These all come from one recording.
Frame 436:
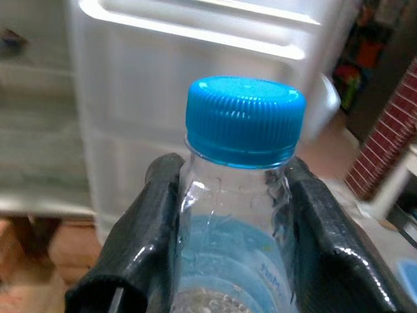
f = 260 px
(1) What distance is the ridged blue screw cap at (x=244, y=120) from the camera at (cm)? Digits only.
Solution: 6.1
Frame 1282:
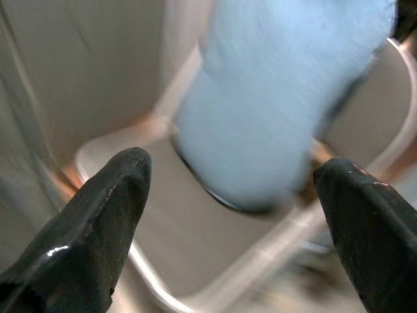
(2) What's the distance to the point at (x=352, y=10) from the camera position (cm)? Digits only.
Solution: 35.6
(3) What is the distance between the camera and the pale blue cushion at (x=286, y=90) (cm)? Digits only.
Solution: 40.5
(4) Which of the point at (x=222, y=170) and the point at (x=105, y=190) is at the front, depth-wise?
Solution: point at (x=105, y=190)
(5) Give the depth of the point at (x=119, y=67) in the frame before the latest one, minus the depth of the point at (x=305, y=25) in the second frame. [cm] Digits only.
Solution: 6.9
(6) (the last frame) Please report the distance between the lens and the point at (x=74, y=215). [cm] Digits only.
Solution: 6.1
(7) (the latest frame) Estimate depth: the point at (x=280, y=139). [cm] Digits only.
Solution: 42.3
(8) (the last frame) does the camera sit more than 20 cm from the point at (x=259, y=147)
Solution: yes
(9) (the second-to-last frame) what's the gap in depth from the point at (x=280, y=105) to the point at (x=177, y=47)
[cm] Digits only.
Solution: 33.7
